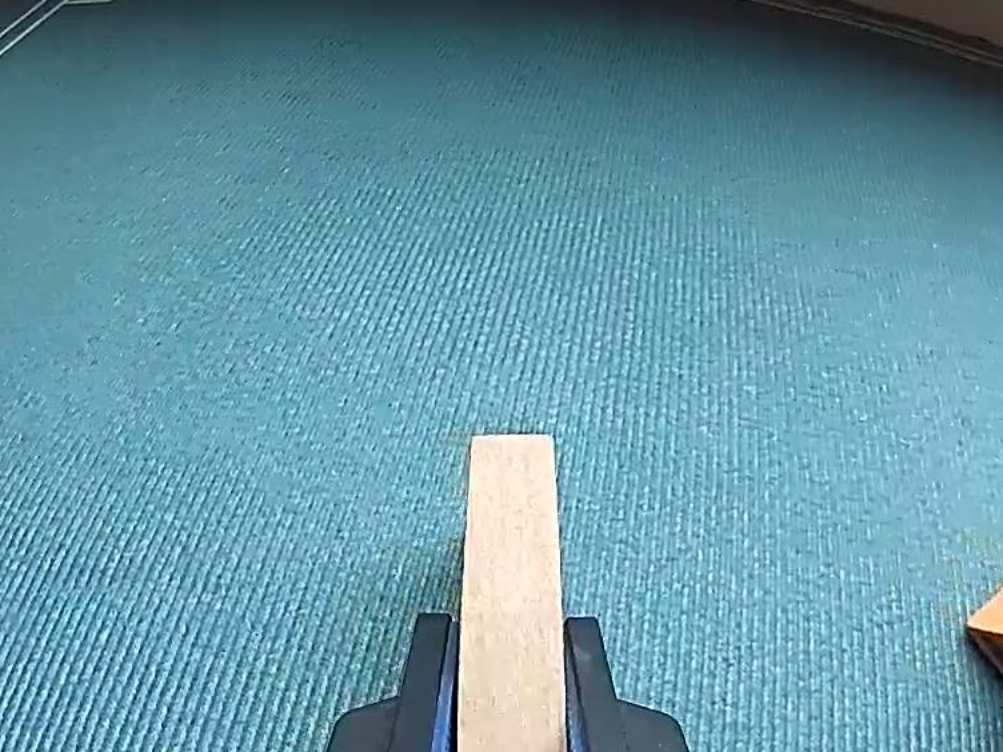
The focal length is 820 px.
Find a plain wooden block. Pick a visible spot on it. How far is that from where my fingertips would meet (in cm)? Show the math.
Where the fingertips would meet: at (498, 640), depth ≈ 13.1 cm
Plain wooden block: at (510, 680), depth ≈ 9.9 cm
Forward = object depth - fingertip depth = 9.9 - 13.1 = -3.2 cm
Right of the fingertips ≈ 0.1 cm
Down from the fingertips ≈ -0.3 cm
Straight-line distance = sqrt(forward^2 + right^2 + down^2) = sqrt((-3.2)^2 + 0.1^2 + (-0.3)^2) = 3.2 cm
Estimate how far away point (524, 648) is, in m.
0.10
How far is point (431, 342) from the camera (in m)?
0.18
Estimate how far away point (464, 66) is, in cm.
26.6
